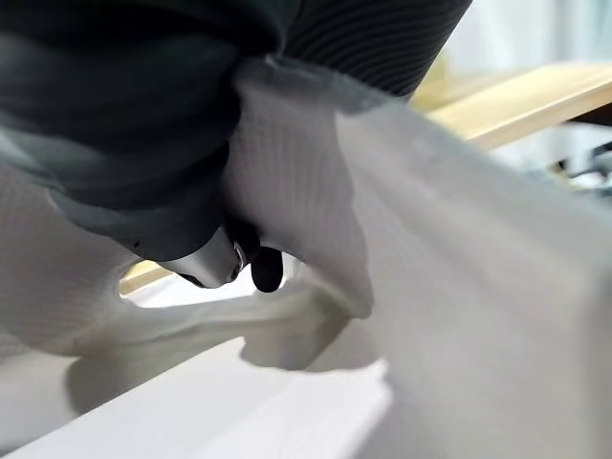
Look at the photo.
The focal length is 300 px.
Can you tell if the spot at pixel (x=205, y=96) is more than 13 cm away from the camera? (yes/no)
no
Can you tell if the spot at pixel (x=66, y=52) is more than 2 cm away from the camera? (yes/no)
yes
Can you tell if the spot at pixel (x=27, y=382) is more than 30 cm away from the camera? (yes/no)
no
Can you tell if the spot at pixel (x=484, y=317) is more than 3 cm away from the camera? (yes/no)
yes
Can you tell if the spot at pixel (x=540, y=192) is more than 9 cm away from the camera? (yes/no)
no
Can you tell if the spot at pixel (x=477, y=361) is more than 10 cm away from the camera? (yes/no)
no
